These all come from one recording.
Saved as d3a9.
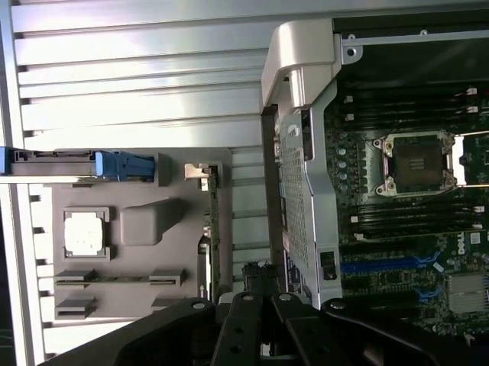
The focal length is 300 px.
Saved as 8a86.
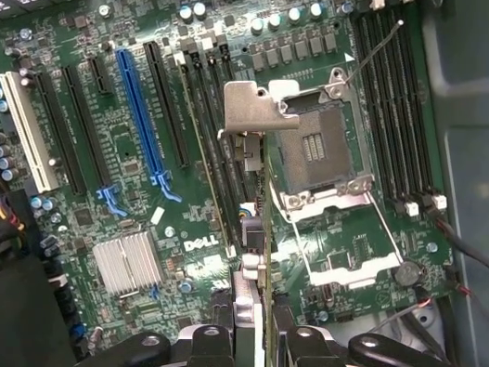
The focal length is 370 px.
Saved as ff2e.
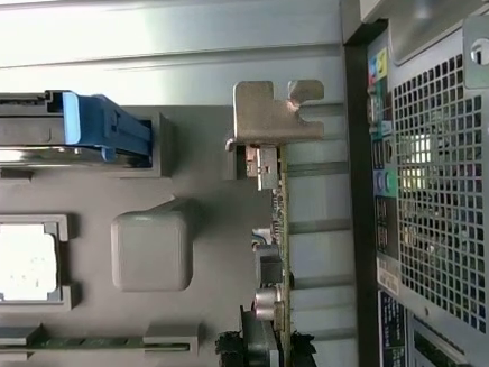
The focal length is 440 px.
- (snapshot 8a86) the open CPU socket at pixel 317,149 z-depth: 27.4 cm
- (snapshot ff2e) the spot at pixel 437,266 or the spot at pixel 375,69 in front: the spot at pixel 437,266
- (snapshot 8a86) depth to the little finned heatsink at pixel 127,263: 27.3 cm
